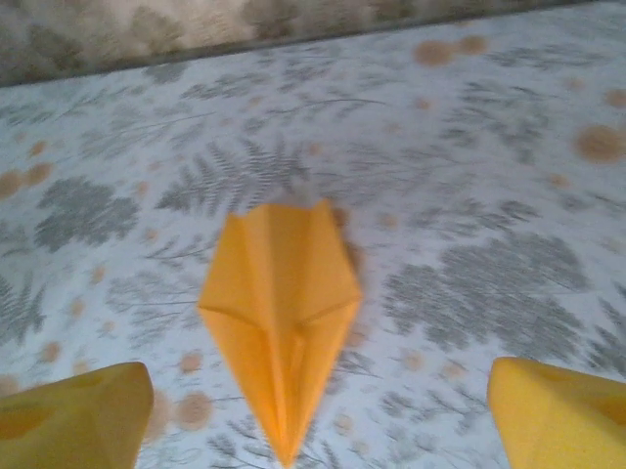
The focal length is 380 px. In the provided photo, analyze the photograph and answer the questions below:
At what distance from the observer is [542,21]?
0.392m

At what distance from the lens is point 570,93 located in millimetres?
354

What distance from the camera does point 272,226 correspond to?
0.293 meters

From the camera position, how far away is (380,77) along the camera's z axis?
400 millimetres

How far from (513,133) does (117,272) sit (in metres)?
0.394

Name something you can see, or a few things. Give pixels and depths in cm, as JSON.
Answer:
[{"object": "paper plane", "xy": [282, 293], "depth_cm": 29.3}]

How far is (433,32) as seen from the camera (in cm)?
41.2

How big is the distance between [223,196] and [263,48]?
207 mm

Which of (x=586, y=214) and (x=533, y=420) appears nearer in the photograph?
(x=533, y=420)

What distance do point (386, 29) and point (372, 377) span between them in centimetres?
37.9

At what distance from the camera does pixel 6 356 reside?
351 mm

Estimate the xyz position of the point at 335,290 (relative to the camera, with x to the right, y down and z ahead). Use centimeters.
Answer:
(1.6, 4.5, 30.2)

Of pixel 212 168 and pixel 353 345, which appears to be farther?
pixel 212 168

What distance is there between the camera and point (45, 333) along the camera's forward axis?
1.157ft

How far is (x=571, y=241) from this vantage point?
30.2 centimetres

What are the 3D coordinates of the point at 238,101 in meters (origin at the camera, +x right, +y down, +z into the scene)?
(-0.086, -0.148, 0.423)

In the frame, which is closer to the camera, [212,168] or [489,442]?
[489,442]

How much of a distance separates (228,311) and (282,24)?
33.9 centimetres
